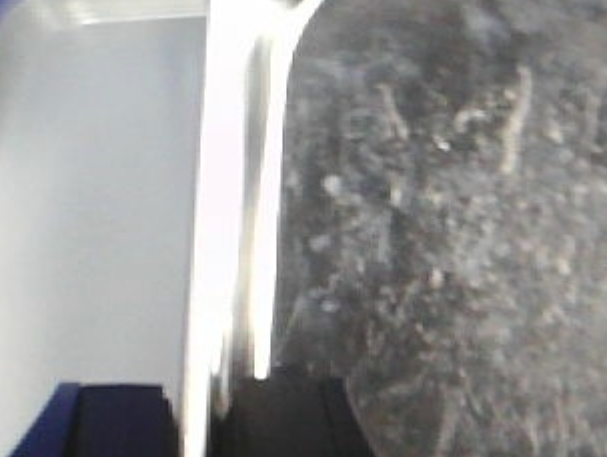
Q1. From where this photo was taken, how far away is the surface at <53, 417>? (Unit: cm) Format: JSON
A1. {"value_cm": 10.0}

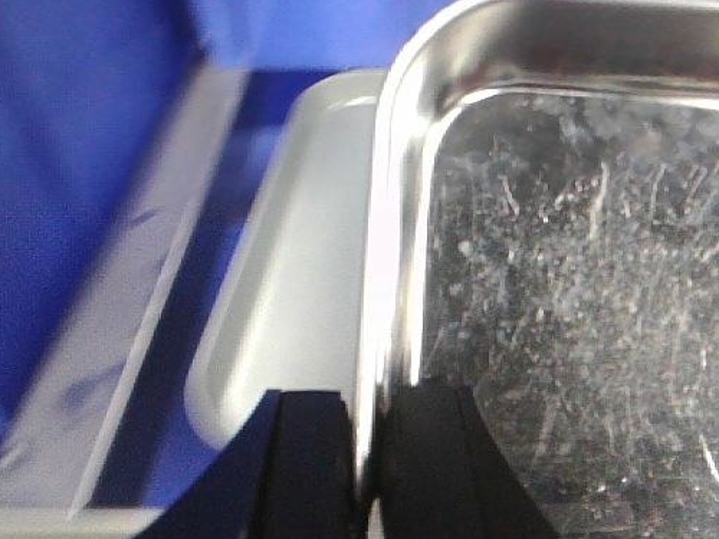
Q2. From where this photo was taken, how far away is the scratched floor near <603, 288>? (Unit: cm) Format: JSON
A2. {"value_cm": 15.5}

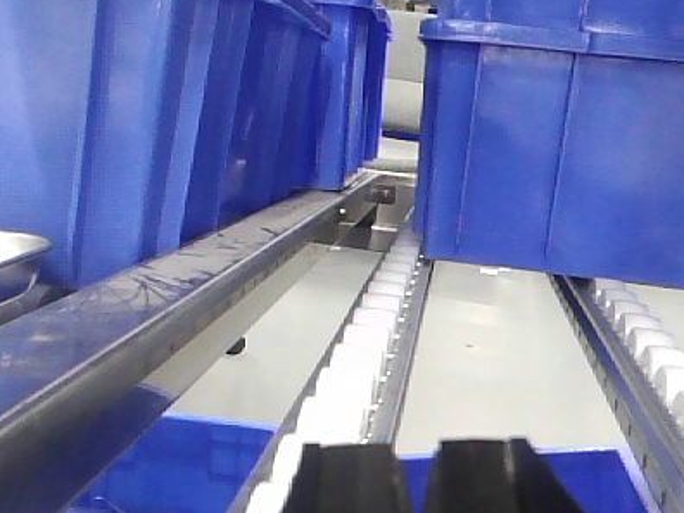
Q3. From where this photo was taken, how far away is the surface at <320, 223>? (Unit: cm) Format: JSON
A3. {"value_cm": 75.7}

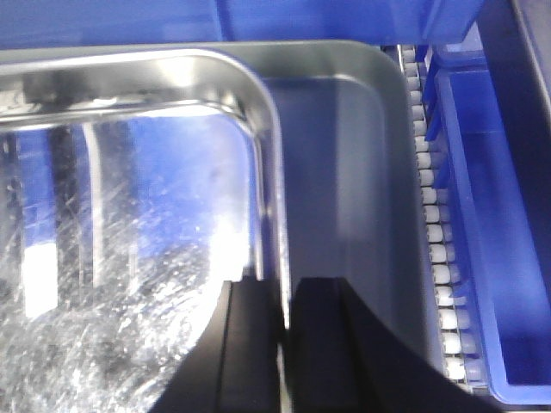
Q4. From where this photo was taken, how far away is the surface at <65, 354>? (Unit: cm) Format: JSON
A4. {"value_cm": 16.5}

